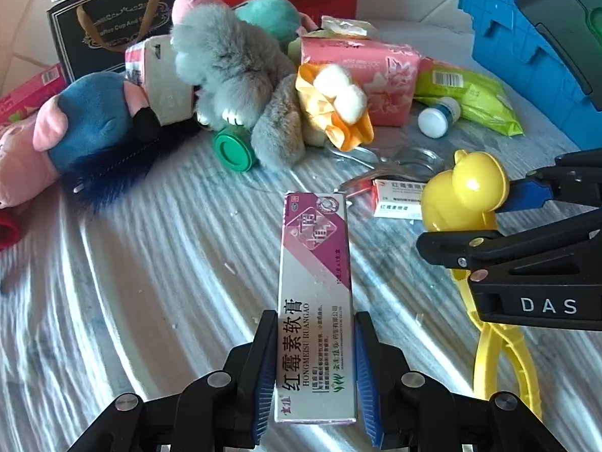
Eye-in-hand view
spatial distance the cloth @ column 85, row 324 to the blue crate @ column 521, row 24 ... 26.4 inches
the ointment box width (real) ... 1.1 inches
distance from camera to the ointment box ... 4.5 inches
